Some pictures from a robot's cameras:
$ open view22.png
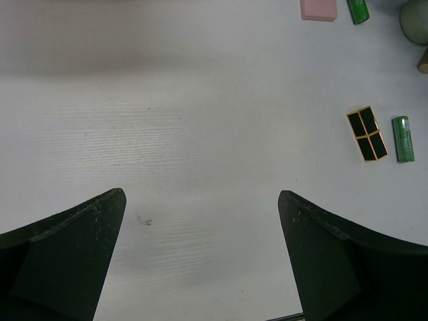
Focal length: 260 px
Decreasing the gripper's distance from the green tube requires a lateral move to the right.
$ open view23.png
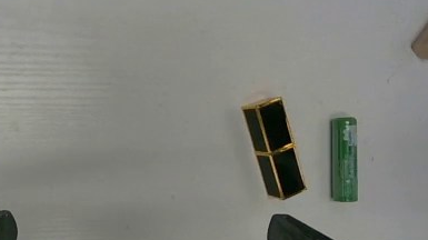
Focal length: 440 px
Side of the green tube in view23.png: right.
